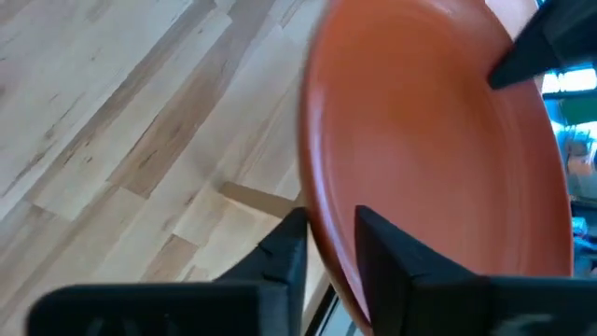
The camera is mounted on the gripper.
- Break down the path from the hand to the terracotta red plate at pixel column 427, row 147 into its three gripper-frame parts.
- right by 0.058 meters, up by 0.007 meters and forward by 0.065 meters
